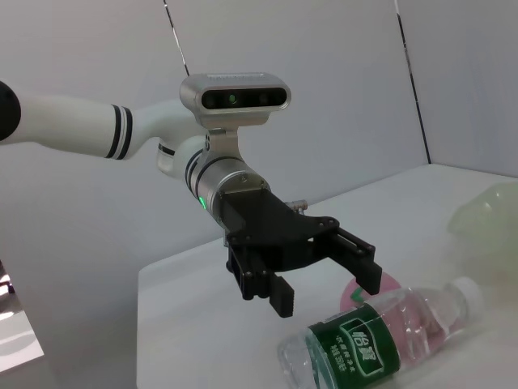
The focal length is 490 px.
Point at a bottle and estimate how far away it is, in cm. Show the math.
Position in the image: (369, 342)
Edge pixels: (368, 300), (399, 370)
Apparent span = sqrt((399 - 368)^2 + (370 - 300)^2) = 77 px
Physical span ≈ 6.2 cm
Distance from the camera = focal length * physical span / apparent span = 490 * 6.2 / 77 = 39.5 cm
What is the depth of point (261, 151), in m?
0.907
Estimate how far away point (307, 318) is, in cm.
54.4
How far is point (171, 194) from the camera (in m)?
0.892
